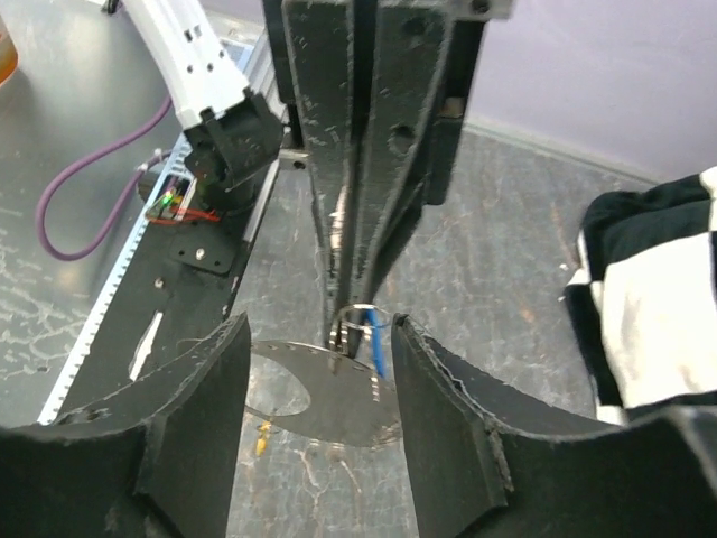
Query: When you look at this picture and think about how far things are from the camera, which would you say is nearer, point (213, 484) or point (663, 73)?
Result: Point (213, 484)
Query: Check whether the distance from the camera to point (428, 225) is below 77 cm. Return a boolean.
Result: True
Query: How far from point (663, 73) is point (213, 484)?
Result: 77.8 cm
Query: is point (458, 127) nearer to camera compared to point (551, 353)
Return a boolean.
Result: True
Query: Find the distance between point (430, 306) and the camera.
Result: 56.2 cm
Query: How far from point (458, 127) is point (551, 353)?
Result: 45.2 cm
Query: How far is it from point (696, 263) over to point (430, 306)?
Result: 26.3 cm
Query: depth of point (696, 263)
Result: 49.8 cm
